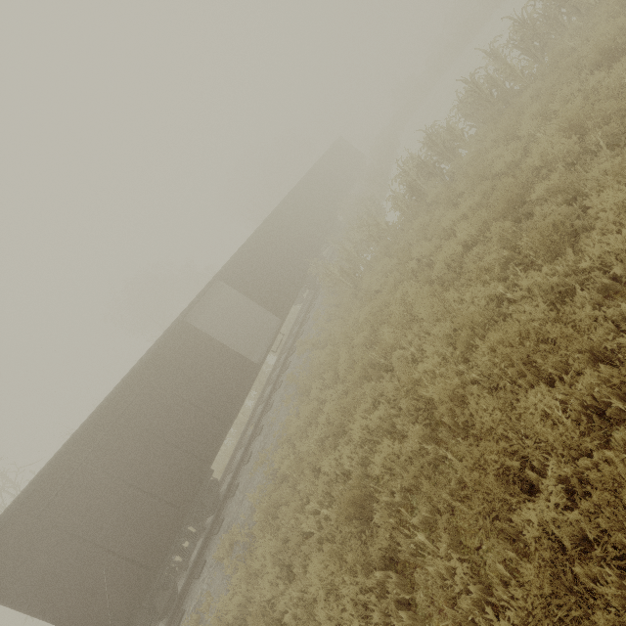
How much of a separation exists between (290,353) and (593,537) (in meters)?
12.4

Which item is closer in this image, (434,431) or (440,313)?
(434,431)

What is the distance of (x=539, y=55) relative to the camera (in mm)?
10055

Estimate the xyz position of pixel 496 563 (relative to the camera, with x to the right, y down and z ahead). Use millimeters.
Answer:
(1740, 2380, 2969)

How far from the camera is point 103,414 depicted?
29.1 ft

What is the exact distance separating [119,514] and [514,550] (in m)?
8.79

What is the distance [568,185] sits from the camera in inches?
200

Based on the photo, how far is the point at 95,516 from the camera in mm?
7641

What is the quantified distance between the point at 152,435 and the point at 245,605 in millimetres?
4943

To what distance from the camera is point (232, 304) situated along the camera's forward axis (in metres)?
17.7

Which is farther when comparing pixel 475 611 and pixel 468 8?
pixel 468 8

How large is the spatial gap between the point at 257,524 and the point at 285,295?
9.85m

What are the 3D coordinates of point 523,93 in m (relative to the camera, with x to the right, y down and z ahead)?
(5.93, -6.18, 8.81)

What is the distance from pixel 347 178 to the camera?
91.4 feet

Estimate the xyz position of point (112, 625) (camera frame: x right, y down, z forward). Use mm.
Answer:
(-4371, 6829, 6840)

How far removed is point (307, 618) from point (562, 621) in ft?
12.7

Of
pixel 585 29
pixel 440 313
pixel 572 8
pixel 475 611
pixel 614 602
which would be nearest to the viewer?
pixel 614 602

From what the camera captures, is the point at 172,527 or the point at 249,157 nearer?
the point at 172,527

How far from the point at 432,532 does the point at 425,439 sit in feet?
3.89

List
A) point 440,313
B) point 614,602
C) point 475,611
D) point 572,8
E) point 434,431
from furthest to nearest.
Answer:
1. point 572,8
2. point 440,313
3. point 434,431
4. point 475,611
5. point 614,602

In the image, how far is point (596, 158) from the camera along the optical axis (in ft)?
16.9
